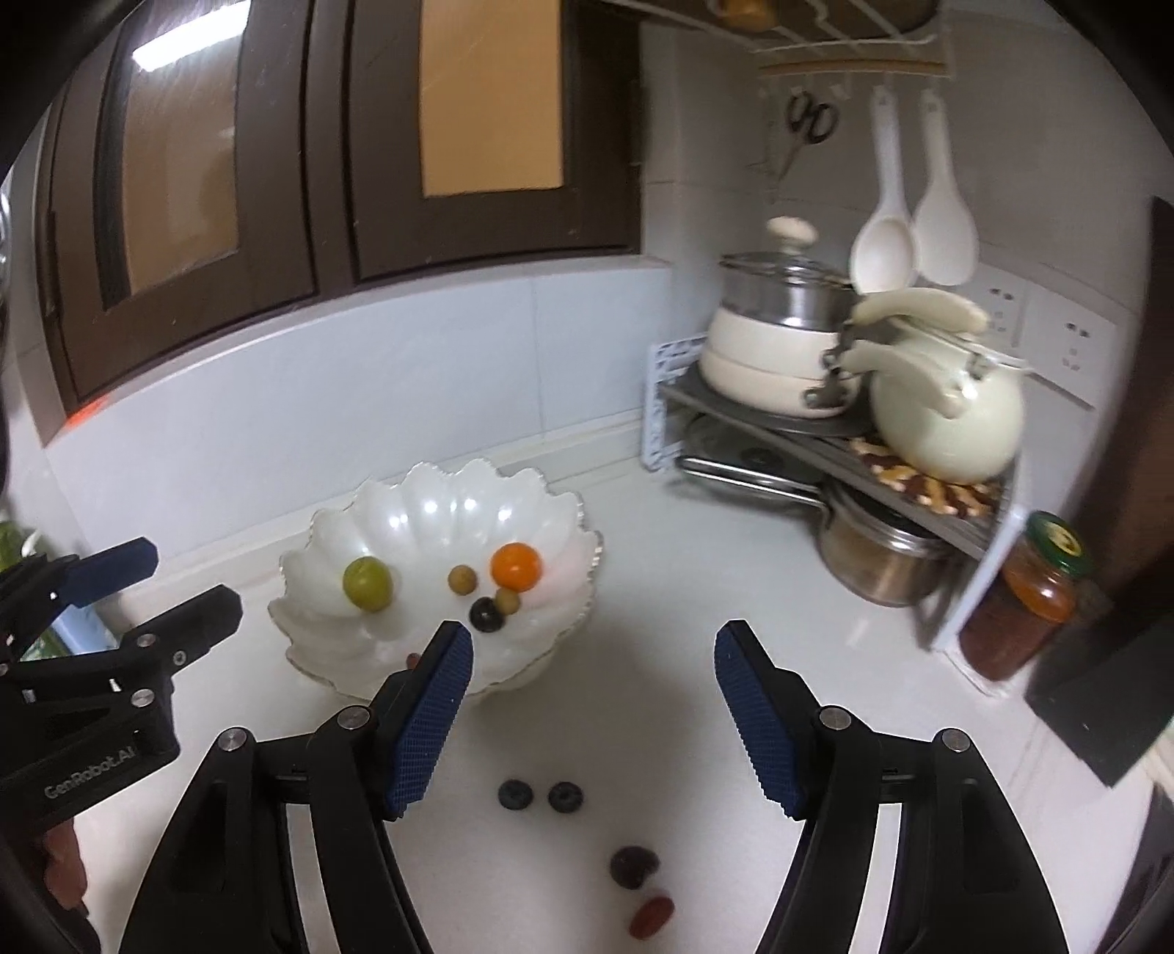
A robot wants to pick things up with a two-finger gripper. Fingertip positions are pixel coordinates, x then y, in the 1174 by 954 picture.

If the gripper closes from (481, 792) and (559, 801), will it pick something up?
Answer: No

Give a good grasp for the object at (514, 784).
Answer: [[506, 823], [523, 772]]

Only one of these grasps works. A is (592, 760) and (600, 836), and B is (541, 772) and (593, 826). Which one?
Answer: B

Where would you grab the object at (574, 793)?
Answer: [[552, 773], [582, 826]]

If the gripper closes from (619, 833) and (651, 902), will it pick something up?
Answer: Yes

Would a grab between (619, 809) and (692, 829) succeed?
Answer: No

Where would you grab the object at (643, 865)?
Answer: [[595, 853], [669, 881]]

